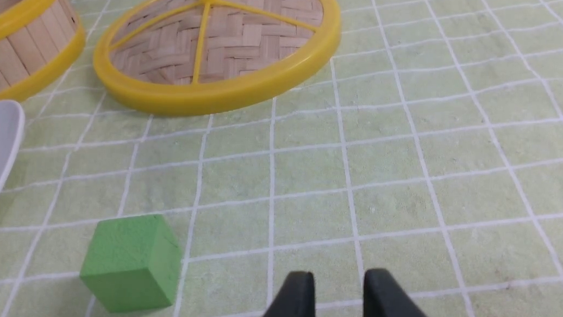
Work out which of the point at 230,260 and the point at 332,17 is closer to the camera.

the point at 230,260

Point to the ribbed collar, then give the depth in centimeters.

This photo doesn't show any ribbed collar.

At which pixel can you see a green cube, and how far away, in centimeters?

132,261, 24.2 cm

